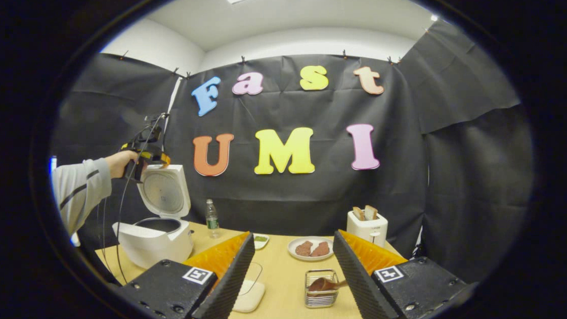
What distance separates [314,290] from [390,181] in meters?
0.812

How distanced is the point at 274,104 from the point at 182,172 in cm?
73.8

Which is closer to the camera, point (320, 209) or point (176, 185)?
point (176, 185)

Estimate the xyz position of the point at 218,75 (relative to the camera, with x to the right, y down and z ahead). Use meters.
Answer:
(-0.540, -0.795, 1.090)

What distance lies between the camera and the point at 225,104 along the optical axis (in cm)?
104.1

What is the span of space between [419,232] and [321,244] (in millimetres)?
748

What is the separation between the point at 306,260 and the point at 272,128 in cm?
83.2

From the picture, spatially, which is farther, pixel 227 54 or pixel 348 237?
pixel 227 54

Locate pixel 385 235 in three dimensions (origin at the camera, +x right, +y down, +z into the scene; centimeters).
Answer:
(36.5, 30.4, 43.9)

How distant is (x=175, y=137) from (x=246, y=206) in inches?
31.62

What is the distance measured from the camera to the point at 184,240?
42.2 centimetres

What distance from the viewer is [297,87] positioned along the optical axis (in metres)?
1.014

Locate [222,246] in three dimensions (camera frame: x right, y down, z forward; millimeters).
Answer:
(-52, 80, 109)

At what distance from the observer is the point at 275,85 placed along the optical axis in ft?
3.389

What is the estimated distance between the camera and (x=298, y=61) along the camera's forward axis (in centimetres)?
104.6

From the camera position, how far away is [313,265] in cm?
44.6

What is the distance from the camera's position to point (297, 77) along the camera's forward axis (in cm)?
103.2

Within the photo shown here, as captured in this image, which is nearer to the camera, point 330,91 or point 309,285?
point 309,285

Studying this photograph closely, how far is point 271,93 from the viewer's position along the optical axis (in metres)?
1.026

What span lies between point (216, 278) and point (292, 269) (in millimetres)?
509

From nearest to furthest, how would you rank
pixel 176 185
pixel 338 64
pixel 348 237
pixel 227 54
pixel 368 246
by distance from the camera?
pixel 368 246, pixel 348 237, pixel 176 185, pixel 338 64, pixel 227 54

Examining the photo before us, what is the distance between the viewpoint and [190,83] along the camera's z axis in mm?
1111

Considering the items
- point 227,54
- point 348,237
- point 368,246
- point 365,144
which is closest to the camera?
point 368,246
